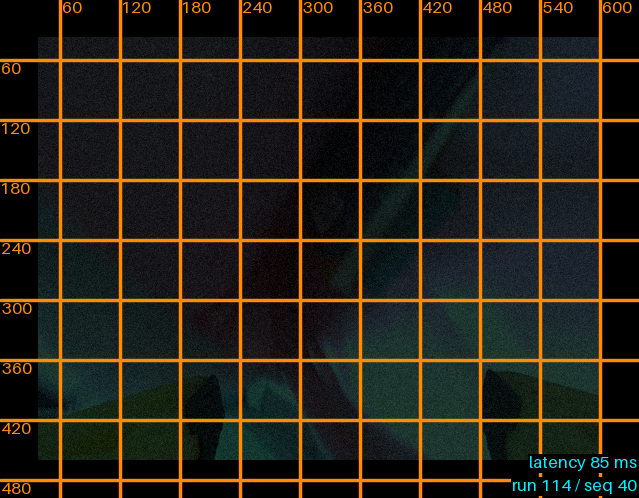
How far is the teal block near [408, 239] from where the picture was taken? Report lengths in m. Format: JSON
{"estimate_m": 0.264}
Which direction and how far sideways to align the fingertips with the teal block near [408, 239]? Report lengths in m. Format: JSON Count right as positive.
{"right_m": 0.041}
